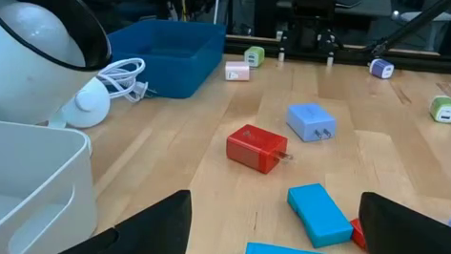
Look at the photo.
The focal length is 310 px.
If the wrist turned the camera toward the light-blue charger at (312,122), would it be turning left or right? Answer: Right.
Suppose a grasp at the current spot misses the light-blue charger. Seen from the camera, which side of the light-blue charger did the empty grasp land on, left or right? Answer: Left.
